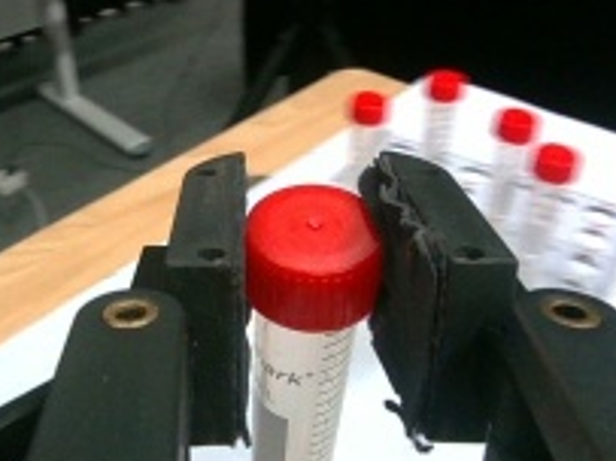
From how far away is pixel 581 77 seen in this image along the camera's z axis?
1.11 m

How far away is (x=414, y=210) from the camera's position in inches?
3.34

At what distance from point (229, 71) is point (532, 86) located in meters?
1.10

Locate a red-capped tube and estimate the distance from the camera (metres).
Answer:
(304,338), 0.090 metres

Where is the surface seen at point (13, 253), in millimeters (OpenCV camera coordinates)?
(-212, 16, 459)

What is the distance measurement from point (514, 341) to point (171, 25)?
96.77 inches

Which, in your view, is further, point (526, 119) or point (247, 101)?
point (247, 101)

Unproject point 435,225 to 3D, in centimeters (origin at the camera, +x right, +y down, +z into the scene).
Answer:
(1.5, -0.1, 8.0)

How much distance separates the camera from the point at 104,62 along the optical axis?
210.4 cm

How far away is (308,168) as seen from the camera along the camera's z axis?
528 mm

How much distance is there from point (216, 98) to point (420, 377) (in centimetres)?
189.5

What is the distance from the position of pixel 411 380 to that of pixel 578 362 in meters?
0.02

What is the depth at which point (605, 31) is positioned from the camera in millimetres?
1044

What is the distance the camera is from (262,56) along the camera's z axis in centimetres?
159.9

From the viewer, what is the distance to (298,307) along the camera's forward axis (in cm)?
8.6

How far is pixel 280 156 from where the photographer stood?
22.61 inches

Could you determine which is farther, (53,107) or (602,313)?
(53,107)

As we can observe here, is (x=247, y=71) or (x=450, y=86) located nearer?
(x=450, y=86)
